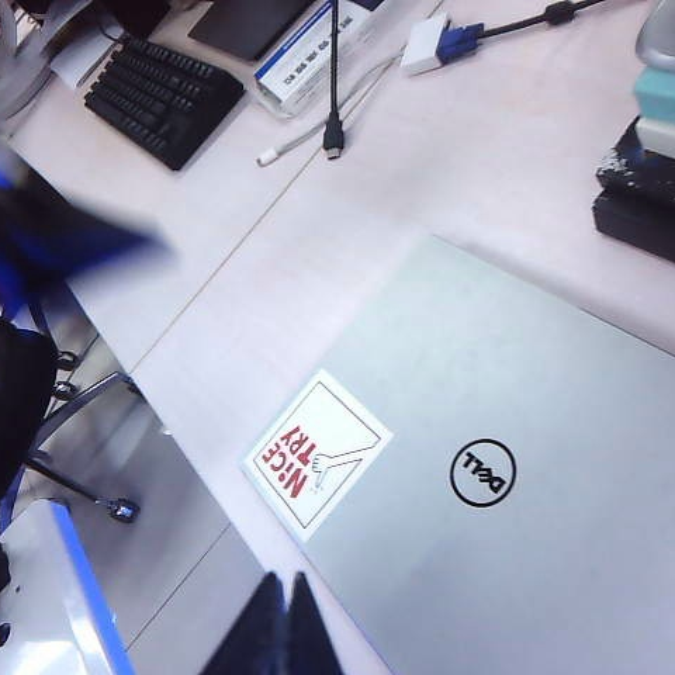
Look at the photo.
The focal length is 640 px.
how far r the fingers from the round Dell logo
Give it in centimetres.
The round Dell logo is 29.8 cm away.
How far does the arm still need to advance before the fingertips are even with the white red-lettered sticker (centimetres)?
Something like 28.1 cm.
